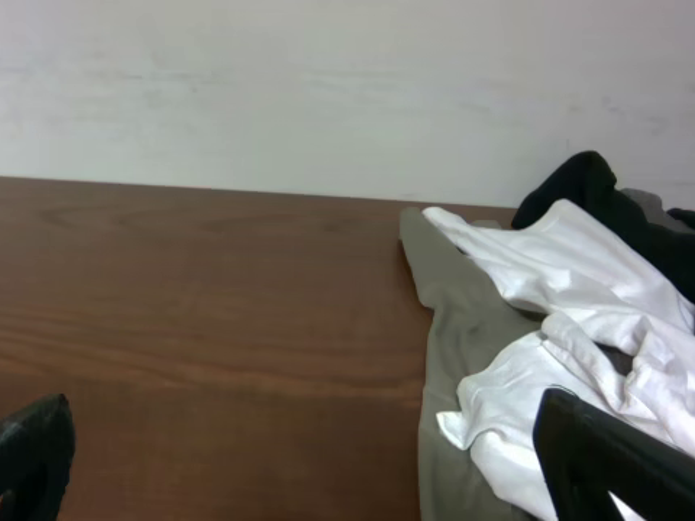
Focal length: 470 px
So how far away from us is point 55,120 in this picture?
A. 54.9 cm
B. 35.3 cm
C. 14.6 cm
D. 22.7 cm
A

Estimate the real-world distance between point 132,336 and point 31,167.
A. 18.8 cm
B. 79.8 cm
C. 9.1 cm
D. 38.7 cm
D

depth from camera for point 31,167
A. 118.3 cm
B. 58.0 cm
B

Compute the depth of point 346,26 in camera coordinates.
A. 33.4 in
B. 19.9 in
B

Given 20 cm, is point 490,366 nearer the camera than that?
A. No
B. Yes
A

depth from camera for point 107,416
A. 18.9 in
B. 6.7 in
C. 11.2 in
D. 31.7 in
C

